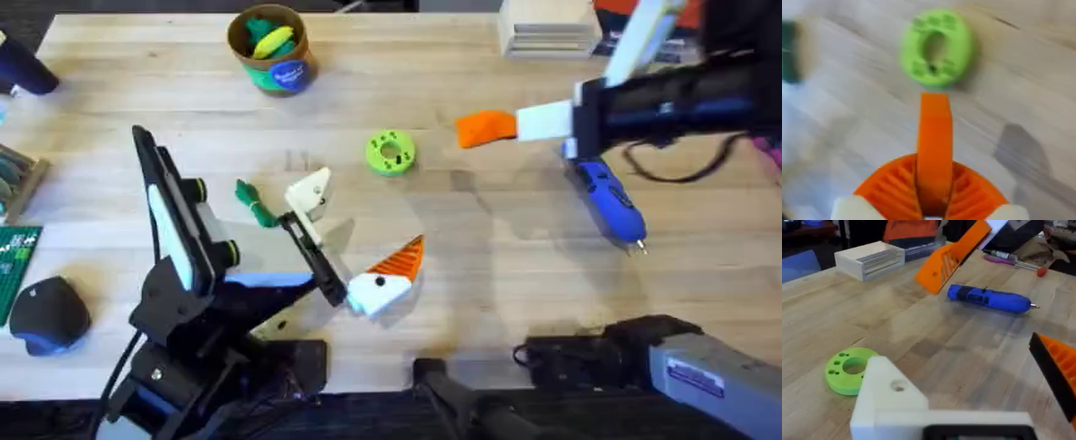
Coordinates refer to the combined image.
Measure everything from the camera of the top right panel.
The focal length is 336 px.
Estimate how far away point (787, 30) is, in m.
0.500
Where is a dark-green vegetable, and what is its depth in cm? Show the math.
Position in the image: (786, 48)
Edges: (783, 20), (791, 81)
Apparent size = sqrt((791 - 783)^2 + (81 - 20)^2) = 62 px
True size ≈ 9.2 cm
Distance from the camera = focal length * true size / apparent size = 336 * 9.2 / 62 = 49.9 cm
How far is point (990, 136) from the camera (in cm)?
36.9
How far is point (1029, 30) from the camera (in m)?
0.359
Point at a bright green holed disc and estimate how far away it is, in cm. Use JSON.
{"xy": [939, 47], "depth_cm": 40.0}
